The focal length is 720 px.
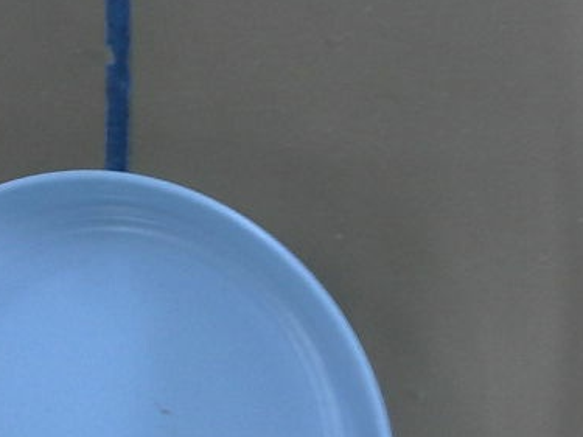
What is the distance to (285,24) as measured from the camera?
0.831 ft

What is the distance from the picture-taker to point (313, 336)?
0.243 m

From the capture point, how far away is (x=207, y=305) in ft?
0.837

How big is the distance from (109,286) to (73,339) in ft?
0.077

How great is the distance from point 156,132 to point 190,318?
0.068m

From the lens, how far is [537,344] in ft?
0.817

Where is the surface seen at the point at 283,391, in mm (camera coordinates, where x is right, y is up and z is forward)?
(-3, -59, 253)

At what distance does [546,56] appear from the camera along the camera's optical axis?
9.61 inches

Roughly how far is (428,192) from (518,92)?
46 millimetres

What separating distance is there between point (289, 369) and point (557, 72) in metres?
0.137

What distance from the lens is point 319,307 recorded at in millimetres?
233

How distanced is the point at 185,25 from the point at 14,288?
114 mm

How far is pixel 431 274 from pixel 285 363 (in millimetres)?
59

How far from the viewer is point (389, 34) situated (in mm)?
249

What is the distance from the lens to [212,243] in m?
0.247

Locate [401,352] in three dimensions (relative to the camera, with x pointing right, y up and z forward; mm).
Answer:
(38, -46, 253)

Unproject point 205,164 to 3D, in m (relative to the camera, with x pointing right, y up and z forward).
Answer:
(-0.031, 0.020, 0.258)

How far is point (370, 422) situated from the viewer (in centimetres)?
23.3
